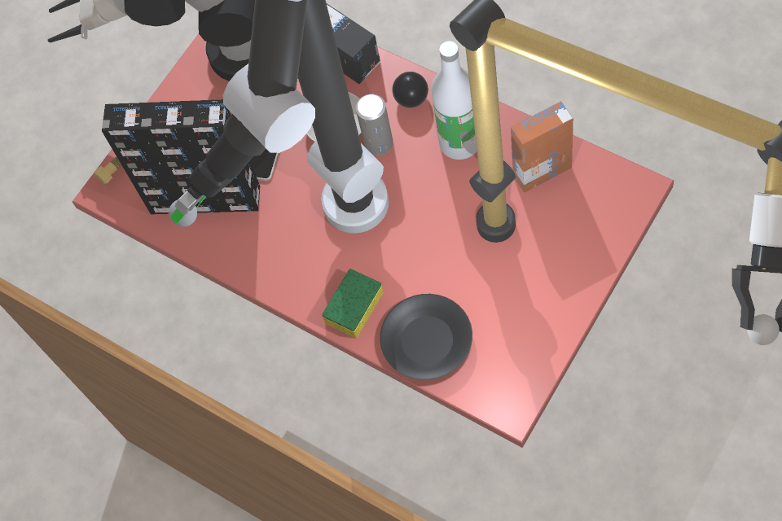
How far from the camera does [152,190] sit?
7.833 ft

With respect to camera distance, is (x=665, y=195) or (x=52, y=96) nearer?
(x=665, y=195)

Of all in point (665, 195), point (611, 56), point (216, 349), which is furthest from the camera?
point (611, 56)

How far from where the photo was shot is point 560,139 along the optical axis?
2.308 meters

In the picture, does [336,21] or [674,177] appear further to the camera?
[674,177]

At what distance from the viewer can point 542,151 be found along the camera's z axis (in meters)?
2.315

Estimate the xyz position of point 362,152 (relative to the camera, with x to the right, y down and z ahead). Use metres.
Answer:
(-0.048, -0.181, 2.264)

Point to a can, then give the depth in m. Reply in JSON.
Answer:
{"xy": [374, 124], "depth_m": 2.372}

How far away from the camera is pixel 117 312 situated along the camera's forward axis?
11.003 ft

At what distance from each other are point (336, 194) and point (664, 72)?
142.9 centimetres

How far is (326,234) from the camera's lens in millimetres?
2420

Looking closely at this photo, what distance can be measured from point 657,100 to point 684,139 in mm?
1607

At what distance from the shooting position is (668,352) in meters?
3.156

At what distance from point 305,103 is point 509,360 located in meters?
0.647

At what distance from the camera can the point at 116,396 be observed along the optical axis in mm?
2663

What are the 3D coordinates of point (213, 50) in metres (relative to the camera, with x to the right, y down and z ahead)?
(-0.337, -0.399, 2.572)

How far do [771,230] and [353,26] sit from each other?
3.172ft

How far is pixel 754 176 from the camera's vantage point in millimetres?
3325
